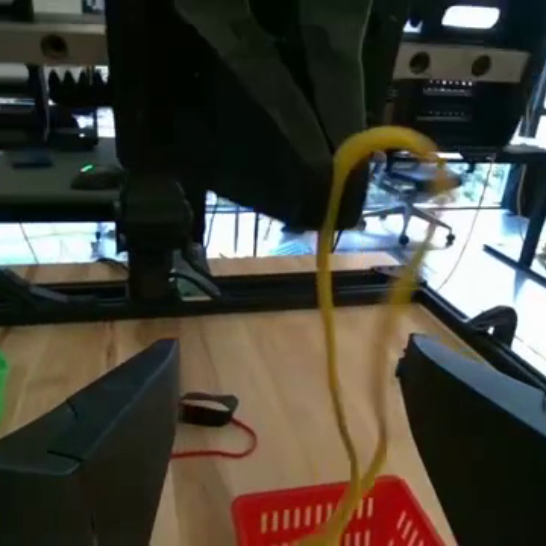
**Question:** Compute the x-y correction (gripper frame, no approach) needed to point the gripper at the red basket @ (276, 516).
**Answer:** 0.4 cm to the right; 18.8 cm down

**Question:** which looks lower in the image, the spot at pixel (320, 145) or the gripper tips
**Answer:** the gripper tips

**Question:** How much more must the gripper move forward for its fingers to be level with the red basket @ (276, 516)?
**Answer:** about 13.4 cm

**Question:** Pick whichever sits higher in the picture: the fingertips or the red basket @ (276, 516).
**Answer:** the fingertips

